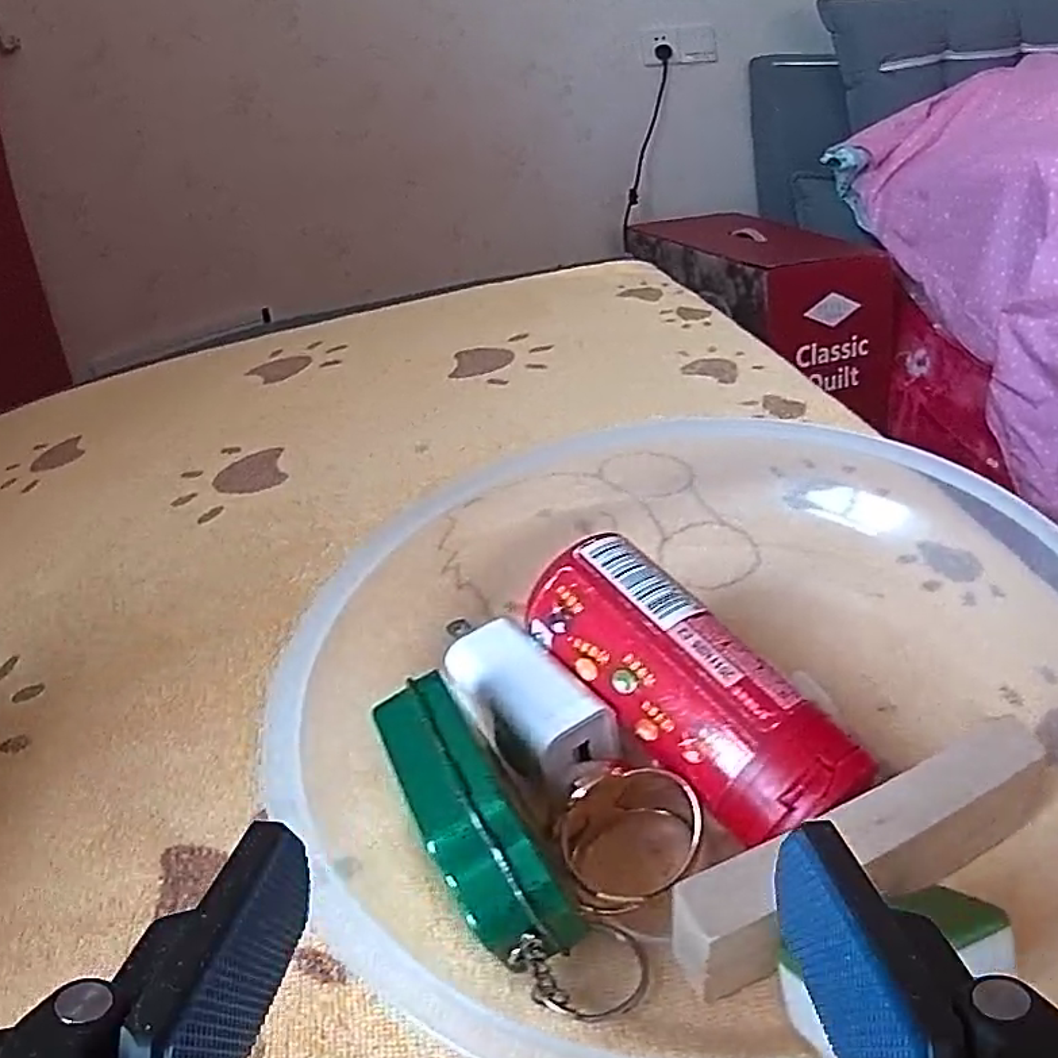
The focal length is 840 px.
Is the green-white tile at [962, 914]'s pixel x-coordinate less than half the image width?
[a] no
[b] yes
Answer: [a] no
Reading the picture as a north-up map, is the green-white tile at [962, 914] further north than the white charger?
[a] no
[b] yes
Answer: [a] no
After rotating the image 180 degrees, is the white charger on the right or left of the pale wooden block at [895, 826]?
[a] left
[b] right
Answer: [b] right
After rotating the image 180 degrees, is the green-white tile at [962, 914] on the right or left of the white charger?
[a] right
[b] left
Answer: [b] left
